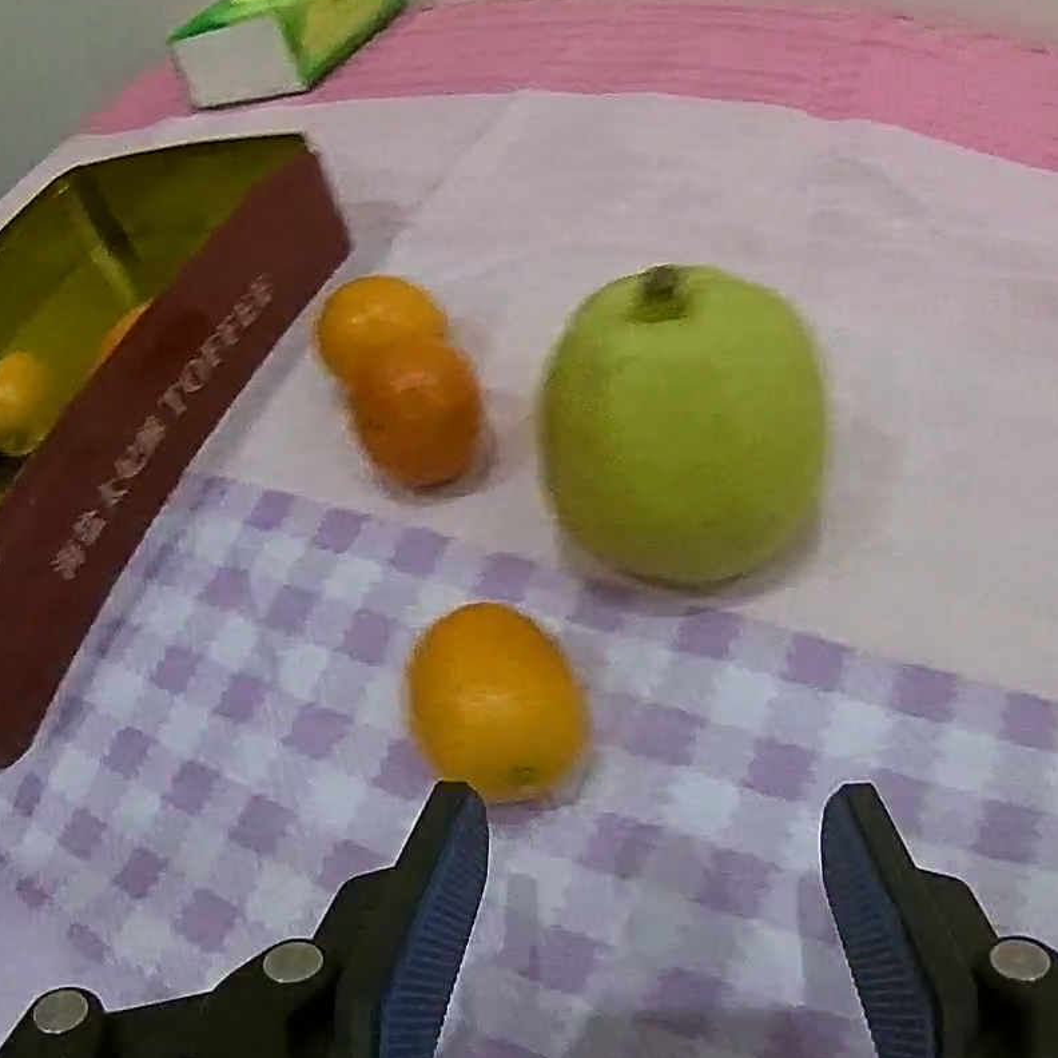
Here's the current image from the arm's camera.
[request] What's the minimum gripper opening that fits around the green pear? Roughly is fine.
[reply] 2 in
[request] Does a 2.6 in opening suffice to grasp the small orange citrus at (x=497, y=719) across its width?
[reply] yes
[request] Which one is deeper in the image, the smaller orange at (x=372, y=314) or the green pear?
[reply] the smaller orange
